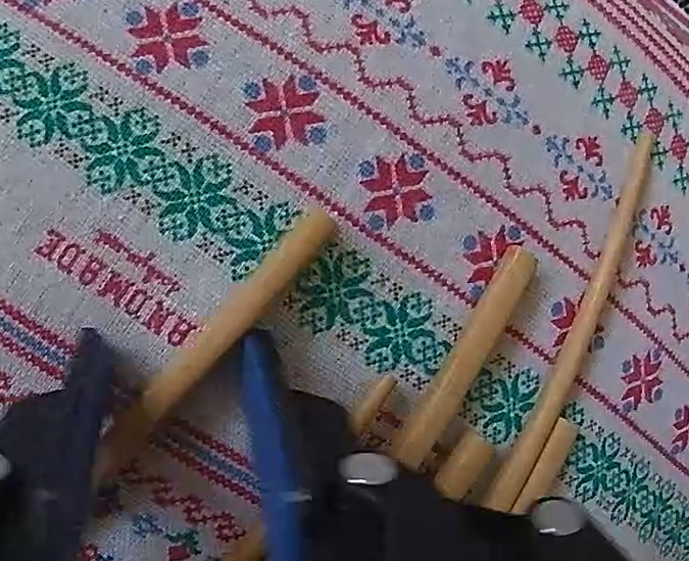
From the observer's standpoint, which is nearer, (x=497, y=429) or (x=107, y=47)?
(x=107, y=47)

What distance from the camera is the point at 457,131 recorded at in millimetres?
131

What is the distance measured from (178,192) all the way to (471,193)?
6.1cm

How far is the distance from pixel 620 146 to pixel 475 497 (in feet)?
0.289

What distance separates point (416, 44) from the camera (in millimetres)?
128

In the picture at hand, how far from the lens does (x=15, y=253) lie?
108 mm

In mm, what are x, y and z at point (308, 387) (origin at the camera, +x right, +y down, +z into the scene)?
(-7, 21, 125)

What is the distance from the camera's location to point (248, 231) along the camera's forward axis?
12.0 centimetres

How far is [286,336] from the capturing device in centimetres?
12.3

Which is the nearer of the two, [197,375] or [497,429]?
[197,375]

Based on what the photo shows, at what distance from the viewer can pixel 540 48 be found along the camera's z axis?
137 millimetres

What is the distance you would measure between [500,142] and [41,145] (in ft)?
0.316

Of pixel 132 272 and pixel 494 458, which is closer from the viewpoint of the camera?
pixel 132 272

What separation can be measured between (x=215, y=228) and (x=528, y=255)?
0.067m

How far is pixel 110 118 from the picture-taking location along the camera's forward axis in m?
0.112

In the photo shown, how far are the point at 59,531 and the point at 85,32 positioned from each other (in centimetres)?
9.3

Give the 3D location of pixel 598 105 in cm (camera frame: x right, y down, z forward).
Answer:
(6.4, -3.9, 14.2)

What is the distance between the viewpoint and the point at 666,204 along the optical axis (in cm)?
14.9

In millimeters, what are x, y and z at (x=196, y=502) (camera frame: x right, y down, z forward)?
(-28, 45, 120)

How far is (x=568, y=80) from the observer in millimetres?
139

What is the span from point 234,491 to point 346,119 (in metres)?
0.078
